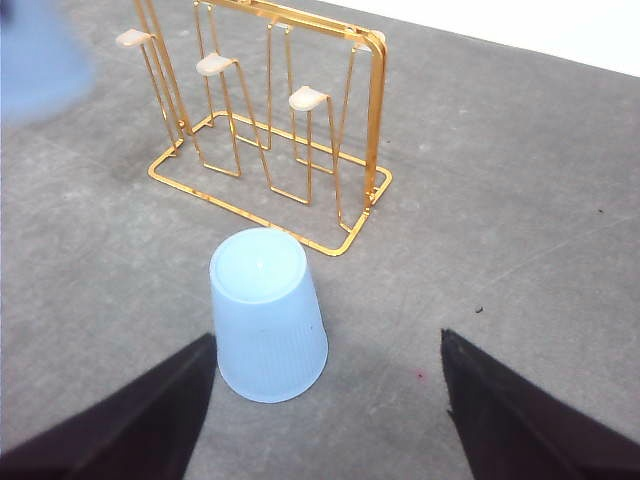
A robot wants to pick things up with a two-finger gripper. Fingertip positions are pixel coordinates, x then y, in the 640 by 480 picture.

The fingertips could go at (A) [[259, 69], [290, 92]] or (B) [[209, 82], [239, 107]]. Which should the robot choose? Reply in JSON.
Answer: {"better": "B", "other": "misses"}

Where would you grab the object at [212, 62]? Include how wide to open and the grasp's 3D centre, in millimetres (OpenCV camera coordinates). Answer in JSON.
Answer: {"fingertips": [[203, 77], [257, 105]], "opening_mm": 63, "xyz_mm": [-80, -120, 368]}

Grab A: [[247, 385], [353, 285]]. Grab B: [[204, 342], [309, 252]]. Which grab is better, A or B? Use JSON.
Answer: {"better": "B", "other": "slips"}

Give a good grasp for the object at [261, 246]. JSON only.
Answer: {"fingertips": [[198, 316], [329, 292]]}

